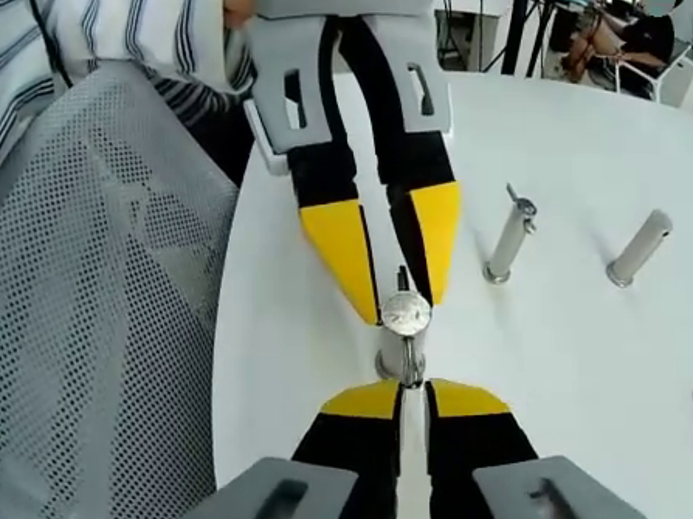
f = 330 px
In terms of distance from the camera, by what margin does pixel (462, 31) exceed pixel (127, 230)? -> 170.4 cm.
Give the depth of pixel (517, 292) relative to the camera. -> 19.4 cm.
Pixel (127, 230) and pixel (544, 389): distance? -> 27.7 cm.
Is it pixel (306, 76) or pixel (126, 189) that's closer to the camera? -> Pixel (306, 76).
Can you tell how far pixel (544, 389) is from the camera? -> 15.2 cm.
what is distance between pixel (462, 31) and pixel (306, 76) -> 254.1 cm.
